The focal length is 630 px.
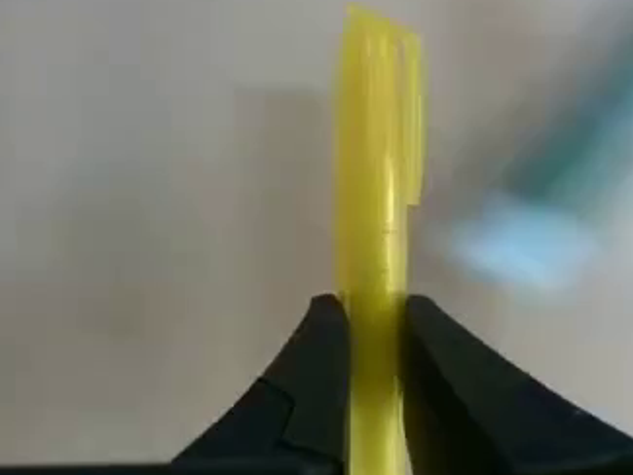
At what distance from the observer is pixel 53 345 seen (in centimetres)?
13.1

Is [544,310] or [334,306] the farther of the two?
[544,310]

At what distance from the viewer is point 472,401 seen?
0.070 meters

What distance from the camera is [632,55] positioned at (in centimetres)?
16.3

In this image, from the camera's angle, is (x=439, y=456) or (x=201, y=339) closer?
(x=439, y=456)

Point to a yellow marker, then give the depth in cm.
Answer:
[378,131], 10.7 cm

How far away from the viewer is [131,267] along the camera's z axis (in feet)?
0.442

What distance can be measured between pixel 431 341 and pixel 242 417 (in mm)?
31

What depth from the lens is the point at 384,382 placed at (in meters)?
0.099

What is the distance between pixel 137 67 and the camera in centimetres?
13.5

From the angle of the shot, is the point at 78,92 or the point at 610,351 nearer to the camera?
the point at 78,92

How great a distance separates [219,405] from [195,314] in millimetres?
21

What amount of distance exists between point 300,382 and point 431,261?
82 millimetres

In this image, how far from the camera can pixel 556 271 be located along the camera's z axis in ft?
0.520

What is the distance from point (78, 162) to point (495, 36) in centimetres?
10.2

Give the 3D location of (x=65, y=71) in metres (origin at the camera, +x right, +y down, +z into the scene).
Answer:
(-0.052, -0.035, 0.131)

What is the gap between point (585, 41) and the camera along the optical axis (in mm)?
160

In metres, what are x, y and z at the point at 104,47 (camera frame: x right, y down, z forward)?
(-0.045, -0.040, 0.133)
